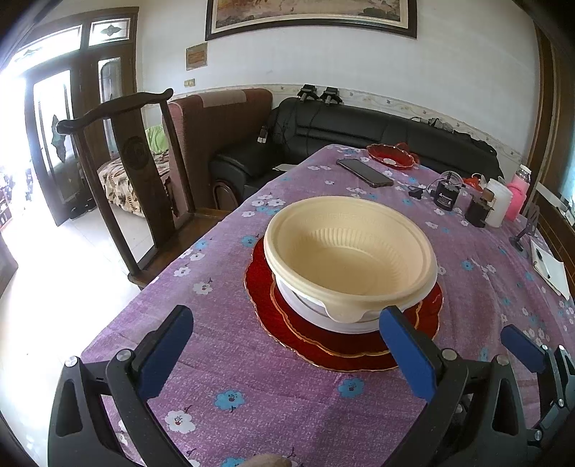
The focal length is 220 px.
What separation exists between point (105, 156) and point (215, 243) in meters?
2.960

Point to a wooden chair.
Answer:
[137, 172]

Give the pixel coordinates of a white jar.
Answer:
(500, 201)

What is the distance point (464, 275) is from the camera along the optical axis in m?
0.262

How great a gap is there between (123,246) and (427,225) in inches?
29.74

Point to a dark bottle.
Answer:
[480, 210]

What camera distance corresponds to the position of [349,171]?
0.523m

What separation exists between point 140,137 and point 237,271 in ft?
1.940

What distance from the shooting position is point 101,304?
3.251 feet

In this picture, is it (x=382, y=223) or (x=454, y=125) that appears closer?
(x=382, y=223)

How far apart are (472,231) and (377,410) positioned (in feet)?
1.417

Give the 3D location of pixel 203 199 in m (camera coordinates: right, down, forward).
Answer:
(-0.550, -0.277, 1.372)

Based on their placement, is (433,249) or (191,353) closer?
(191,353)

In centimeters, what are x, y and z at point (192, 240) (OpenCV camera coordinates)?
(-32.8, -0.4, 72.3)

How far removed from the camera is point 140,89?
1.971m

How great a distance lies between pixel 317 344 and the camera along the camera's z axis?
0.164 meters

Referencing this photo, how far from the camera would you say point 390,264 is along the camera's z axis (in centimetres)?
20.6

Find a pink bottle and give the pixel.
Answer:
(518, 194)

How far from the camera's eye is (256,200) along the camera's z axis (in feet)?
1.237

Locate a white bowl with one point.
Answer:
(306,305)

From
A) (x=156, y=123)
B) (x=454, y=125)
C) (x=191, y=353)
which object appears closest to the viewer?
(x=191, y=353)

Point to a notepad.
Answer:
(550, 269)

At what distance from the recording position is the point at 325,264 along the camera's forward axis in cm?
22.0
